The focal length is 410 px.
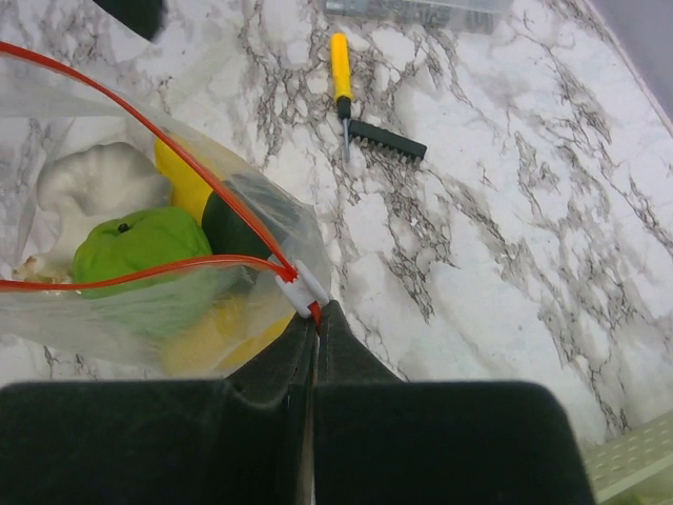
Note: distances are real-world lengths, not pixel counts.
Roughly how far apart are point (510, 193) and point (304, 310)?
333 millimetres

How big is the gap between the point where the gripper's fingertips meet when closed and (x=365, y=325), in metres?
0.202

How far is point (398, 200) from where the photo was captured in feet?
1.258

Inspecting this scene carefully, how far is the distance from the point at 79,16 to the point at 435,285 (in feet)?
1.473

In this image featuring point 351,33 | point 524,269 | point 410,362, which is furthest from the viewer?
point 351,33

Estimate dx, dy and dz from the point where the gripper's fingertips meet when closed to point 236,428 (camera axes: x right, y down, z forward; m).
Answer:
(-0.005, -0.002, -0.107)

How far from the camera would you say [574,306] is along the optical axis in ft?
1.197

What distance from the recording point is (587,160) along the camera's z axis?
41.5cm

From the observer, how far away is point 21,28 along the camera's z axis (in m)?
0.410

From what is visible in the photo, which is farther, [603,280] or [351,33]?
[351,33]

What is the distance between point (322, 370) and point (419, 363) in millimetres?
273

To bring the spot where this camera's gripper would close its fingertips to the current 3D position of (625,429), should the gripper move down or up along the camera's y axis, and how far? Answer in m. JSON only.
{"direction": "down", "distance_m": 0.124}

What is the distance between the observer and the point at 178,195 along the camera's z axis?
0.263 metres

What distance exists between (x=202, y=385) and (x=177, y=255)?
188mm

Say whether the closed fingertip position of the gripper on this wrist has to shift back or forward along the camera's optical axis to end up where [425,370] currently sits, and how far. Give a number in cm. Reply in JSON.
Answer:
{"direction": "forward", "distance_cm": 18.8}

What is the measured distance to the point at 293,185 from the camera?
1.246 feet

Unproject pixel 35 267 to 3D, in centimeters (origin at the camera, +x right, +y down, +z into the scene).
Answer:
(-16.2, 0.7, 21.8)

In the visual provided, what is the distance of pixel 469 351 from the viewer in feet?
1.132

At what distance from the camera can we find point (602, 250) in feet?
1.261

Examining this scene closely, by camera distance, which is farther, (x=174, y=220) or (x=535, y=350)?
(x=535, y=350)

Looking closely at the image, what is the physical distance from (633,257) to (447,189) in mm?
186

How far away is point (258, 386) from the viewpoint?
7.5cm

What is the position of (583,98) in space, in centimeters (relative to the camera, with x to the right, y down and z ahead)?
(26.2, -16.8, 43.9)

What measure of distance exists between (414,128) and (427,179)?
0.185ft

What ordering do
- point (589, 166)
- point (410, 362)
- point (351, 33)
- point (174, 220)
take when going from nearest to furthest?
point (174, 220)
point (410, 362)
point (589, 166)
point (351, 33)

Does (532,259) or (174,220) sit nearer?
(174,220)

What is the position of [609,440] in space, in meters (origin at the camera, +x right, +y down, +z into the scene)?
(0.219, 0.150, 0.330)
